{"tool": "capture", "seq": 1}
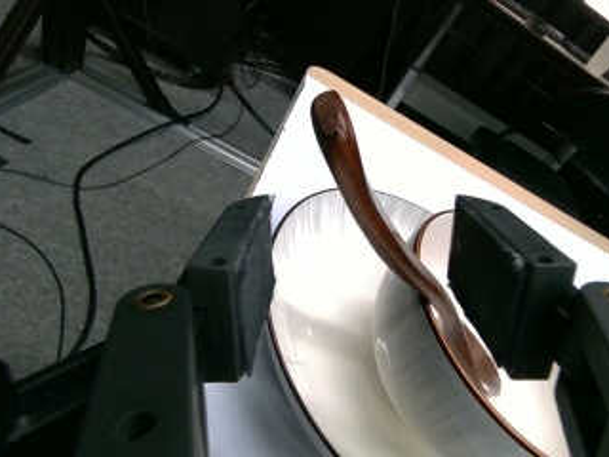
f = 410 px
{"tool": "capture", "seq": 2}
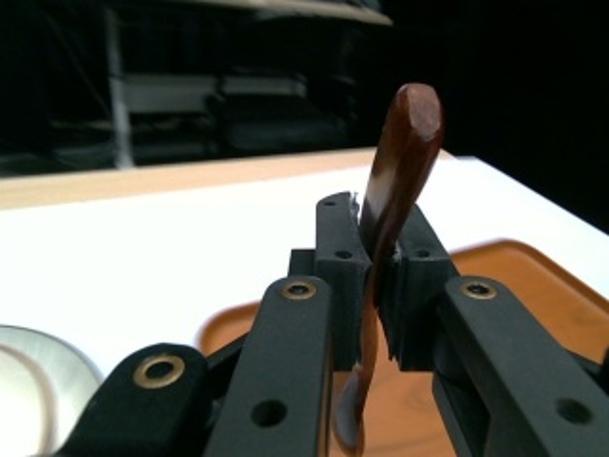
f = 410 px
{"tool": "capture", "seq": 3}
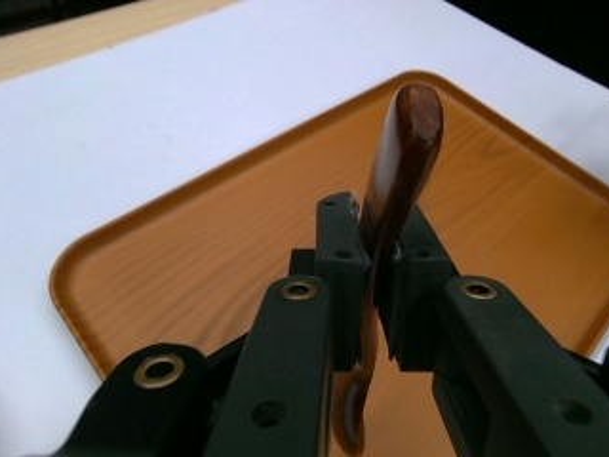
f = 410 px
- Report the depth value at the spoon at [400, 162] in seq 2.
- It's 7.3 cm away.
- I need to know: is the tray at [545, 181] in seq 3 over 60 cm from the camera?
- No.
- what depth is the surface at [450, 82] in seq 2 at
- Roughly 144.5 cm from the viewpoint.
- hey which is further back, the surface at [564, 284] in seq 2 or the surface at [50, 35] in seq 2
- That's the surface at [50, 35] in seq 2.
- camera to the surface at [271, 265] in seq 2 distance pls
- 38.7 cm from the camera.
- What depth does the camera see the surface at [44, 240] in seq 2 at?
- Roughly 37.5 cm.
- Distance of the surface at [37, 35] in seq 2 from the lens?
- It's roughly 139.9 cm from the lens.
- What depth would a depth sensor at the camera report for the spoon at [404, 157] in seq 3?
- 7.1 cm or so.
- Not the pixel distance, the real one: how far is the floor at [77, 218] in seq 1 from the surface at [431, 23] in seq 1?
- They're about 138.4 cm apart.
